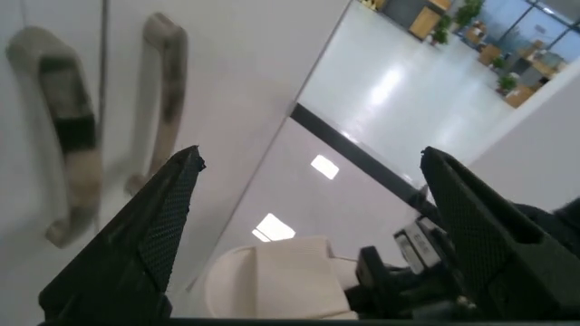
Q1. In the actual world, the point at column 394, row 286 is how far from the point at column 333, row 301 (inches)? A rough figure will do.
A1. That's roughly 2in.

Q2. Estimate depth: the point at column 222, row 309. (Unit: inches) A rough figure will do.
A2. Looks like 10in.

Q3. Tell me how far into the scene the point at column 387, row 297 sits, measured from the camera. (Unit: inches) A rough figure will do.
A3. That's 10in.

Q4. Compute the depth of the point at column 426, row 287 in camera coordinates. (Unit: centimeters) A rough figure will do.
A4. 24cm, roughly.

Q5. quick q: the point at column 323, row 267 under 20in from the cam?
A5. Yes.

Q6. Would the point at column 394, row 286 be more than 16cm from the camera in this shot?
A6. Yes.

